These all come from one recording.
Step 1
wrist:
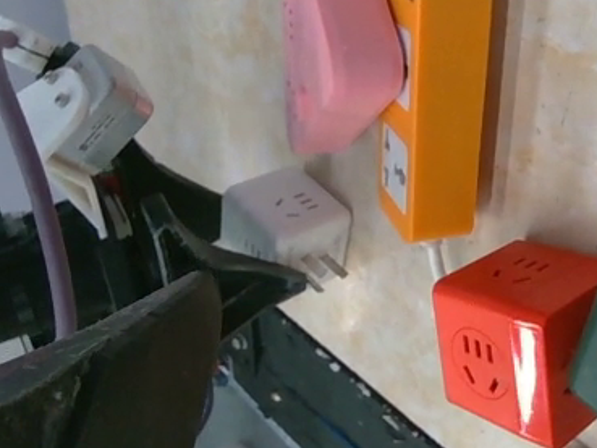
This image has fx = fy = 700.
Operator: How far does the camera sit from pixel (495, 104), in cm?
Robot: 30.2
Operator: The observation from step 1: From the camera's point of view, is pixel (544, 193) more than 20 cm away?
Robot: yes
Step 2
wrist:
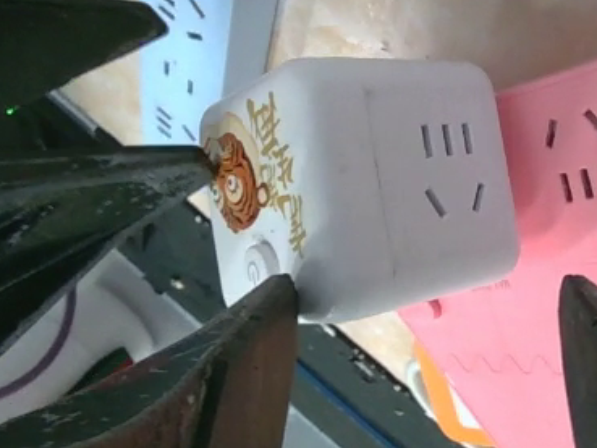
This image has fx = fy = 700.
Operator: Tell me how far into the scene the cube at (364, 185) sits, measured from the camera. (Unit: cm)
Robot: 14.6
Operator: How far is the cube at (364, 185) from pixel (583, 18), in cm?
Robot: 8.5
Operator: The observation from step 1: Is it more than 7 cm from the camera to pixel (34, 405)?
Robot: yes
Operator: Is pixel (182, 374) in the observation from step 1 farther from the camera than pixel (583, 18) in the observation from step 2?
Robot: no
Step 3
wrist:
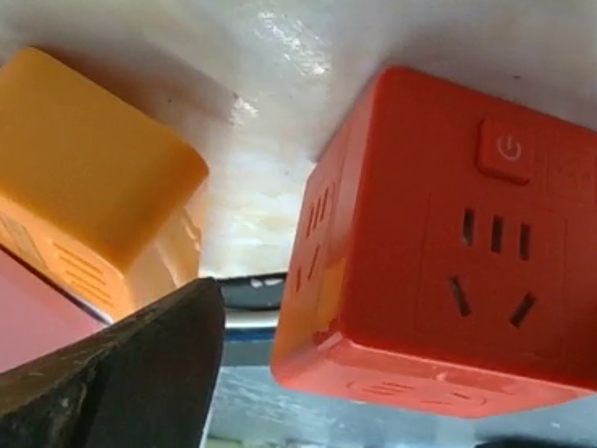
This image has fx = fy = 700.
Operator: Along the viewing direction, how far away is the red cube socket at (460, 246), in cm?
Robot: 13.3
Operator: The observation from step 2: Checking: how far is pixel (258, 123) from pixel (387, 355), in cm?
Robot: 24.1
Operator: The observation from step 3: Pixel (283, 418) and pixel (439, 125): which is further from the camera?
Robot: pixel (283, 418)
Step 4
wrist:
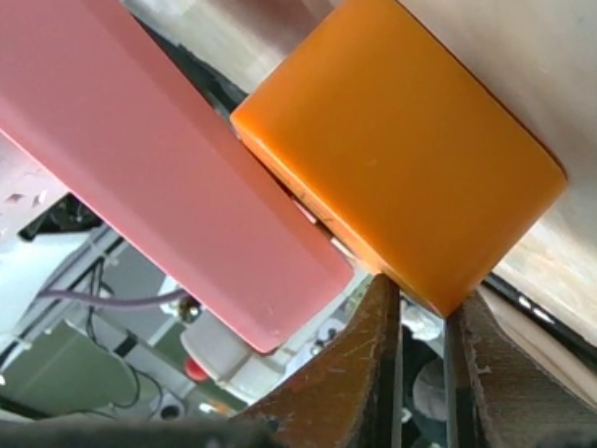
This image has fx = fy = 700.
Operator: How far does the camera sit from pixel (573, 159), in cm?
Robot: 10.2
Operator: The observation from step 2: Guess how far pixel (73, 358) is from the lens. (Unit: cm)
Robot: 55.8
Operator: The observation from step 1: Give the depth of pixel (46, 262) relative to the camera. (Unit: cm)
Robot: 34.7
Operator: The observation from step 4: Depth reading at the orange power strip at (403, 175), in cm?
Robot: 10.8
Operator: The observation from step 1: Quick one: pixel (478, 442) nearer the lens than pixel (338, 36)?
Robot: no
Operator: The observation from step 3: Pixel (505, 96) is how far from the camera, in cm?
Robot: 14.6
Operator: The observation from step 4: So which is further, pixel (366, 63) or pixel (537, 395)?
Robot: pixel (366, 63)
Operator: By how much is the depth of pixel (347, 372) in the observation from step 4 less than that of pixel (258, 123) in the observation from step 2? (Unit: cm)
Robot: 6.4
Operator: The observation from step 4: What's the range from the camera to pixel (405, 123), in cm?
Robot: 10.7
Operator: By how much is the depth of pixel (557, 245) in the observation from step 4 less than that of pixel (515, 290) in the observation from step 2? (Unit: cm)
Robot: 3.8
